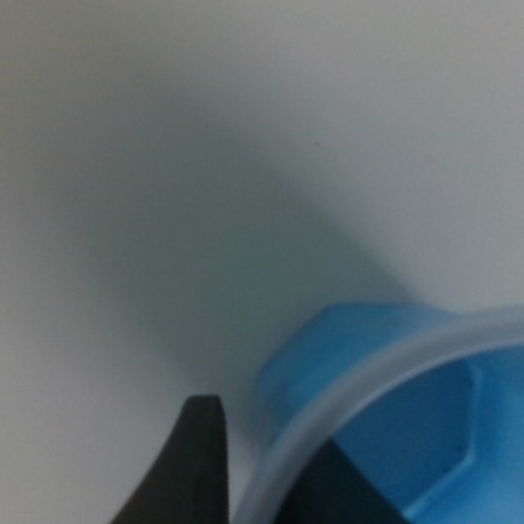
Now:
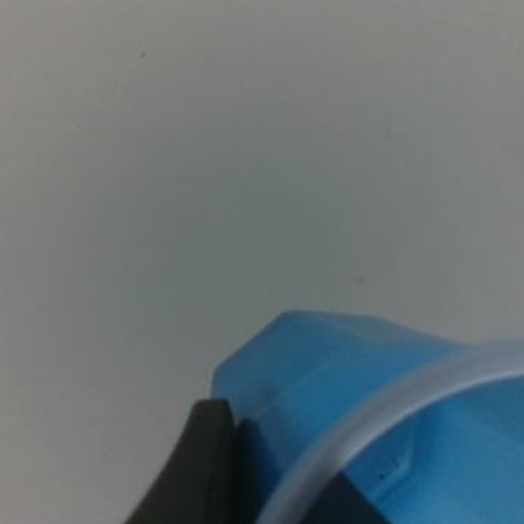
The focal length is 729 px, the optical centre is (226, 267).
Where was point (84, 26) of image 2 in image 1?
out of view
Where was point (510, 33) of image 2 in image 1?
out of view
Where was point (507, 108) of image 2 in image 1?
out of view
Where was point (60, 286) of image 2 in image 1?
[247, 226]
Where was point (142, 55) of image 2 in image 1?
out of view
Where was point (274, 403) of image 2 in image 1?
on the gripper
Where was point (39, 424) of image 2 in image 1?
hidden
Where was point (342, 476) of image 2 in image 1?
on the gripper
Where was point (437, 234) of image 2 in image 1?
out of view
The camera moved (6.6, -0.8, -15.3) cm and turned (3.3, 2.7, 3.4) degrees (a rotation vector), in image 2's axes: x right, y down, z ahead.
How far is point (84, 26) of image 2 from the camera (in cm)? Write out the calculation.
Same point in image 1: out of view, so can't triangulate
Depth ≈ 30.3 cm
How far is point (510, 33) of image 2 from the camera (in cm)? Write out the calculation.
Same point in image 1: out of view, so can't triangulate
Depth ≈ 31.9 cm
